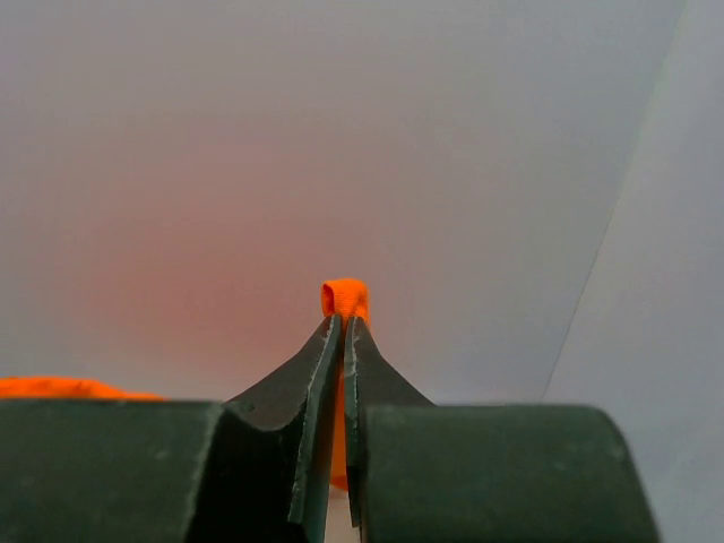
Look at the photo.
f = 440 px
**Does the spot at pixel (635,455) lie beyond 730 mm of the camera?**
no

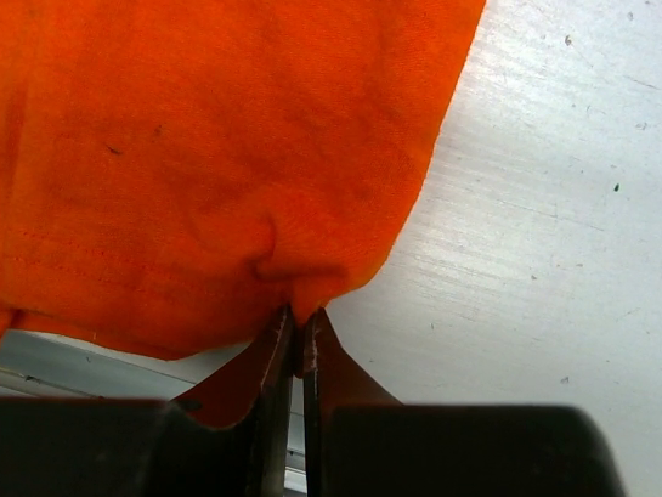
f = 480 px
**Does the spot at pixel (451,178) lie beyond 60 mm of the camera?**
yes

